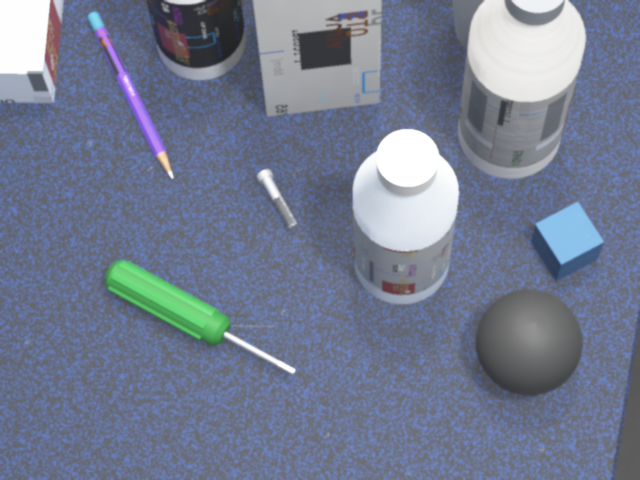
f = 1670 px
(1) The spot at pixel (x=634, y=376) or the spot at pixel (x=167, y=56), which one's closer?
Solution: spot at pixel (x=167, y=56)
(2) how far is it the pencil at pixel (x=129, y=90) to the ball at pixel (x=529, y=342)
Use mm. Number only.
Solution: 284
(3) Camera-to-bolt at pixel (x=276, y=197) range, in mm? Number only.
Solution: 946
(4) How far from the camera would you say the ball at pixel (x=529, y=342) is, in mm? Number only.
Solution: 861
(5) How far is it from the bolt at pixel (x=276, y=197) over to the spot at pixel (x=167, y=56), in mm? Number only.
Solution: 107
(6) What is the depth value of the pencil at pixel (x=129, y=90), in mm? Number only.
Solution: 975
